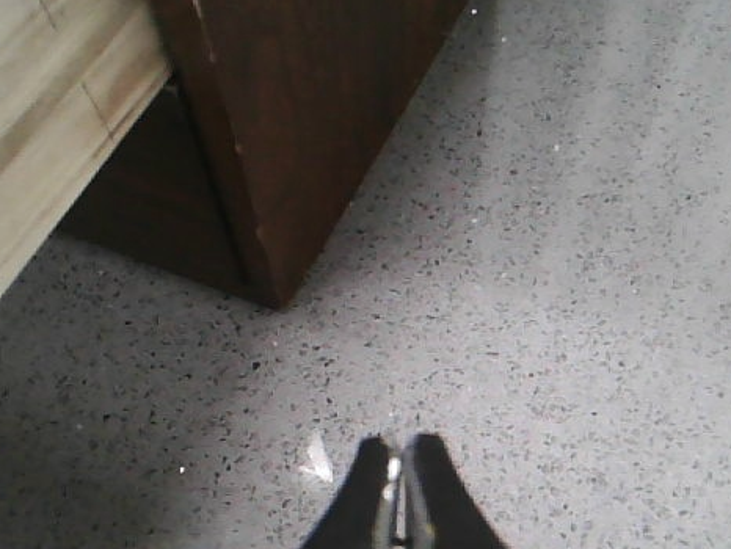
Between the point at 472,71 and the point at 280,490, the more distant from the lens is the point at 472,71.
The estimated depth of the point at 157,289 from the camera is 0.308 m.
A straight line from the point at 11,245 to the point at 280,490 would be 0.128 m long.
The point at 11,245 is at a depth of 0.173 m.
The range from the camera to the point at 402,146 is 0.342 m.
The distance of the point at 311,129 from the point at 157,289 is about 0.096 m.
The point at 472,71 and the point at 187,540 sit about 0.241 m from each other.
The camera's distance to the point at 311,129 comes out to 0.261 m.
